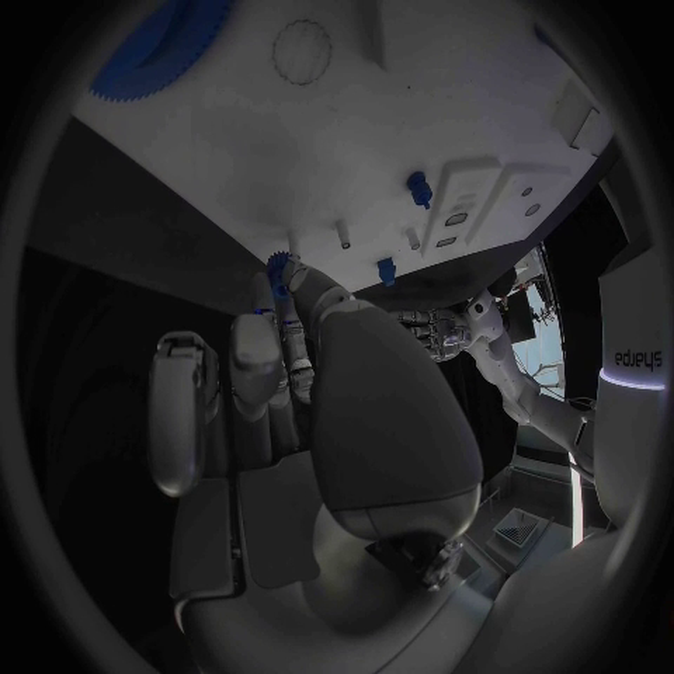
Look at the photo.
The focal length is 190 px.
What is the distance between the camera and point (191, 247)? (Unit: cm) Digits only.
11.6

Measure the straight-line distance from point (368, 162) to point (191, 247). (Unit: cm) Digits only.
13.7

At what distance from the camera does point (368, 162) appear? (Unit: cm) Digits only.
9.5

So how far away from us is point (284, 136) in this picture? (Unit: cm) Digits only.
7.1

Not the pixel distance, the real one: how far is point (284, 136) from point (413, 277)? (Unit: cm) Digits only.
26.7

